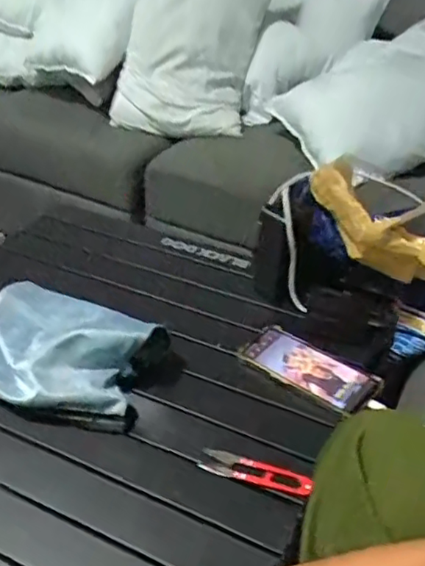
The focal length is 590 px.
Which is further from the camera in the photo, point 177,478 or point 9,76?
point 9,76

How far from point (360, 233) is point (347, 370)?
0.173m

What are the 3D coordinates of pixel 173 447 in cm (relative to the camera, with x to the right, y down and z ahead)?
(-4.2, 17.7, 61.6)

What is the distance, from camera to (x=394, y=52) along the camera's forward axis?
1366 mm

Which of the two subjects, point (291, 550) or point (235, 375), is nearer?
point (291, 550)

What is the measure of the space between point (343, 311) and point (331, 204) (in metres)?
0.147

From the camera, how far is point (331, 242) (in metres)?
0.836

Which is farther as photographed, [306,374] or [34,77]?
[34,77]

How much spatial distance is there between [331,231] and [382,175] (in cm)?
48.2

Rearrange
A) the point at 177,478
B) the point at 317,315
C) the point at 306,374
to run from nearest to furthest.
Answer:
the point at 177,478 < the point at 306,374 < the point at 317,315

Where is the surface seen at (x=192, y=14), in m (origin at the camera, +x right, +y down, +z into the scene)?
(-0.046, -0.596, 1.370)

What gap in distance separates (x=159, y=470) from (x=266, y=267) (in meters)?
0.381

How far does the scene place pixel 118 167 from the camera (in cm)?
153.8

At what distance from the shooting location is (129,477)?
0.577 m

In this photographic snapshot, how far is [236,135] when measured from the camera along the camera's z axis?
1.374m

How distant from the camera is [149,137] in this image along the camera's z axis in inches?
57.30

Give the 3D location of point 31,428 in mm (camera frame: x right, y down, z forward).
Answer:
(-197, 158, 623)

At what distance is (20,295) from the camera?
2.524ft

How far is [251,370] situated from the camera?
71.1cm

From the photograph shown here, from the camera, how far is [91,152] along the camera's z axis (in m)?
1.546

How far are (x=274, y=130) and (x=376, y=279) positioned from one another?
0.647m

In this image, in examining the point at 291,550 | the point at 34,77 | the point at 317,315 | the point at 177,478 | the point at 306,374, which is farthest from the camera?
the point at 34,77

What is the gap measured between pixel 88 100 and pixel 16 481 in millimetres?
1123
